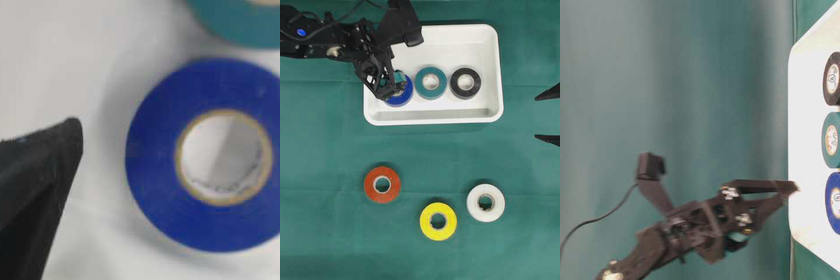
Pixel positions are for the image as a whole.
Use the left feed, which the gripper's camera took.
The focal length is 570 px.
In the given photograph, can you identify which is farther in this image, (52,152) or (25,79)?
(25,79)

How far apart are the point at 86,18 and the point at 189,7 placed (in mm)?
41

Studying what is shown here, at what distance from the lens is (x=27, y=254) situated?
132 millimetres

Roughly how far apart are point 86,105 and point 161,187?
47 millimetres

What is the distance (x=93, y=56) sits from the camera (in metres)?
0.228

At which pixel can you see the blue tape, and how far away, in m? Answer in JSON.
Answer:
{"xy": [156, 169], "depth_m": 0.215}

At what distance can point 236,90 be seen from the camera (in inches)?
8.20

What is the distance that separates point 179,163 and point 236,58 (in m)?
0.049

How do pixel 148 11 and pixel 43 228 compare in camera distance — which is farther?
pixel 148 11

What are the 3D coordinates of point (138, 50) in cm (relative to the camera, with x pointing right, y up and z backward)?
(0.0, 3.6, -22.7)

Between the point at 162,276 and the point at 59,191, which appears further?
the point at 162,276

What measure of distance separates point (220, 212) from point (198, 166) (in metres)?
0.026

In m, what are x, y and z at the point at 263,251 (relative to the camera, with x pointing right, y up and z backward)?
(0.052, -0.047, -0.239)

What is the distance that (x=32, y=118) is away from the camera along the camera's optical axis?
23.4cm

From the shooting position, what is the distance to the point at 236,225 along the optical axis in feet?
0.708

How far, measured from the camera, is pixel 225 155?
233mm

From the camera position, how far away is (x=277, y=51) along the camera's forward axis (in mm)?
224

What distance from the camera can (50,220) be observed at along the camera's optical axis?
142 mm
